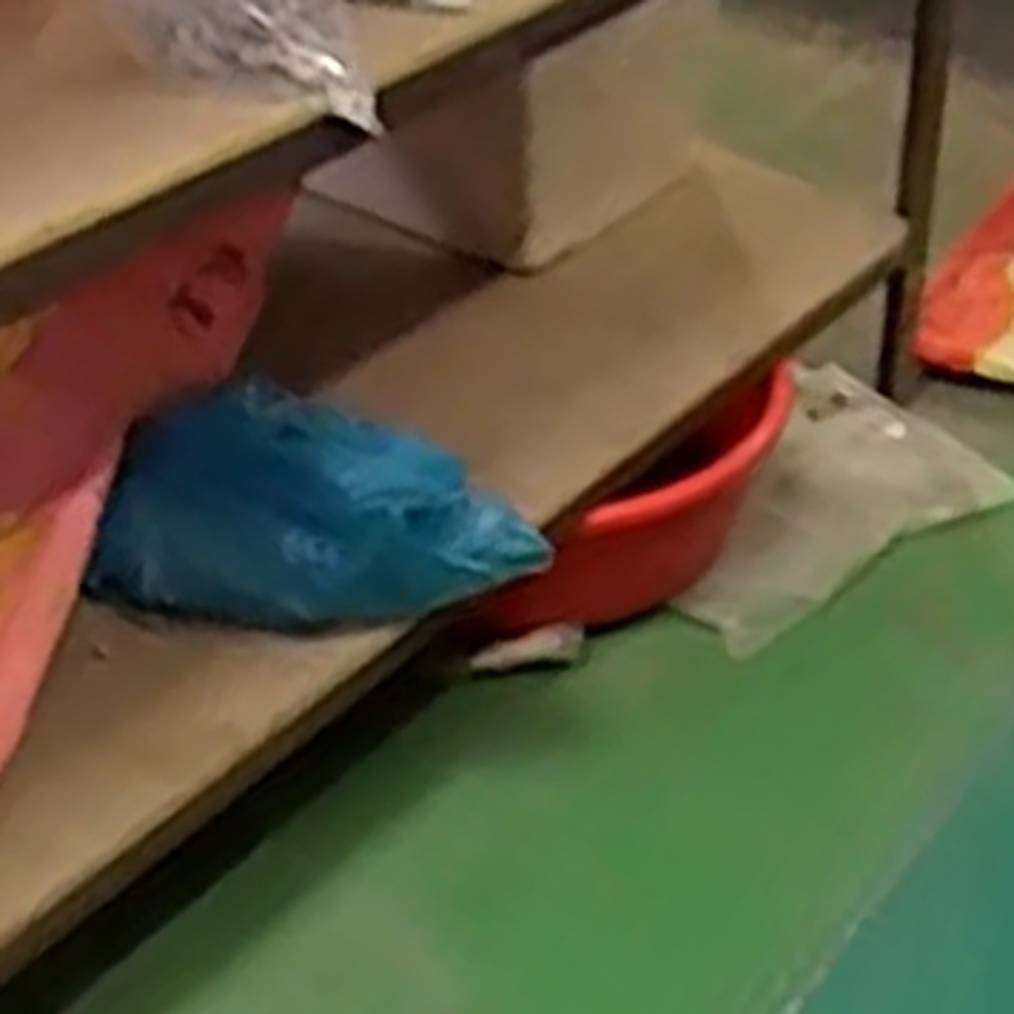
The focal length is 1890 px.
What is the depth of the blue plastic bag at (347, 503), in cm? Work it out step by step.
Opposite edges: (114, 479), (552, 553)
Real size ≈ 28.8 cm
Size in the image = √((552 − 114)² + (553 − 479)²) = 444 px
Depth = focal length × real size / size in the image = 1890 × 28.8 / 444 = 122.6 cm
